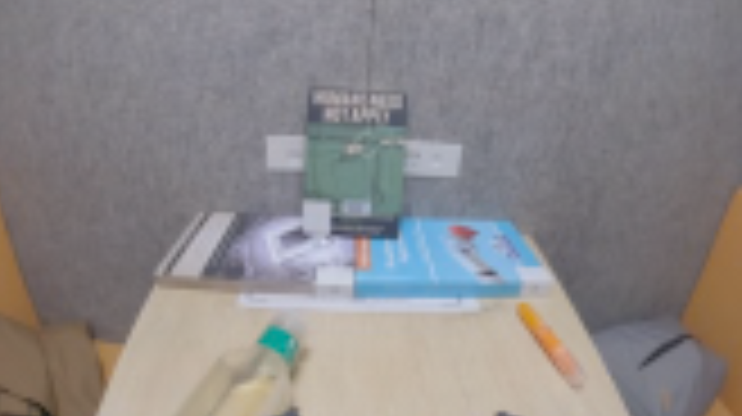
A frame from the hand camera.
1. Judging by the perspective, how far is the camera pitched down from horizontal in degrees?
23
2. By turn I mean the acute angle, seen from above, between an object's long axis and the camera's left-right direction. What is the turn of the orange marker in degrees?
77
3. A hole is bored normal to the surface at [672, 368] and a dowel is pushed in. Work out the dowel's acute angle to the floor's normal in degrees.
12
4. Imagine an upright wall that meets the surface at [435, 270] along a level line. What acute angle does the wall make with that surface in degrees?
88
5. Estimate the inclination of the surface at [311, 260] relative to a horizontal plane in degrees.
1
